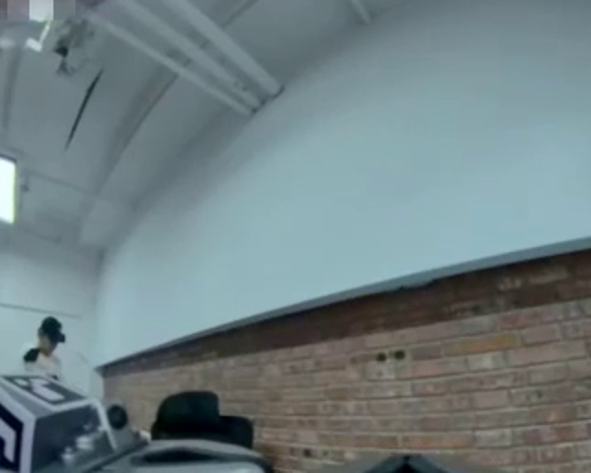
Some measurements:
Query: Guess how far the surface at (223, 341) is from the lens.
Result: 58.1 in
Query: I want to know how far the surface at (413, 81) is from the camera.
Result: 40.8 in
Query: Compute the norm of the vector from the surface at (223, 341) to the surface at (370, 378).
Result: 35.9 in
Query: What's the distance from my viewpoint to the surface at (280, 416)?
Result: 41.0 in
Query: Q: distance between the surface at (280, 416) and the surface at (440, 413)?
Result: 27.6 in
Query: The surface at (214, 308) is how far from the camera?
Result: 54.1 in
